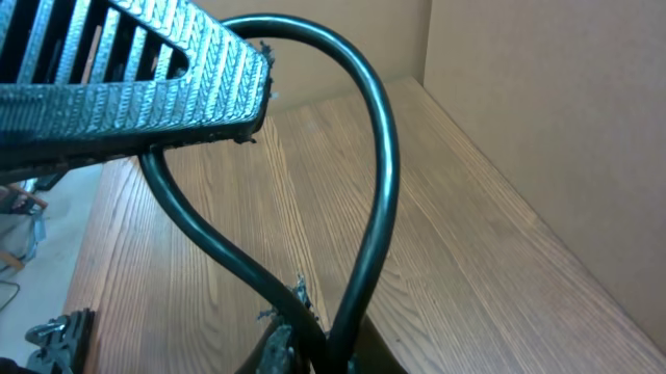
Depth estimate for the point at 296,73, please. 80.1 centimeters
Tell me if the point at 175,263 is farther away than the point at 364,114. no
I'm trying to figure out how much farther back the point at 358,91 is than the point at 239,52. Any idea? 80.1 centimeters
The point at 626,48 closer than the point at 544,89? yes
